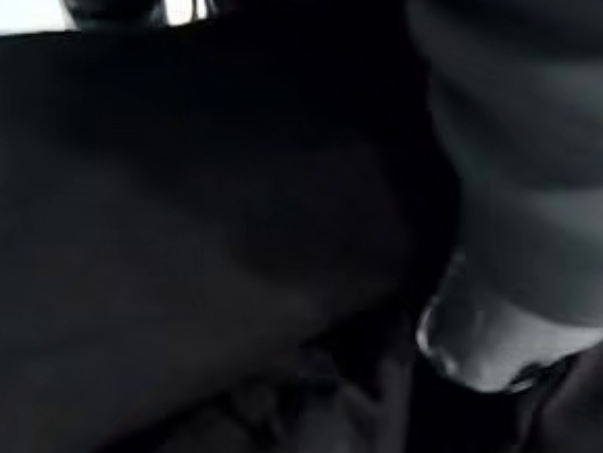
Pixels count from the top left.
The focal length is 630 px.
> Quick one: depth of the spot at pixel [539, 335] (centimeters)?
9.9
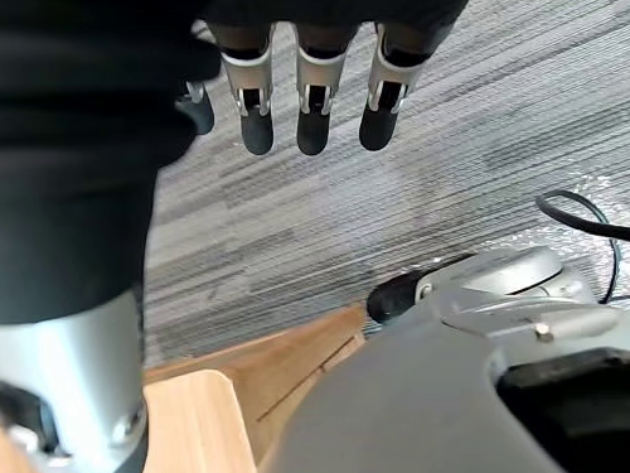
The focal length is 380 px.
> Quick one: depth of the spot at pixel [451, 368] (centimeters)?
13.2
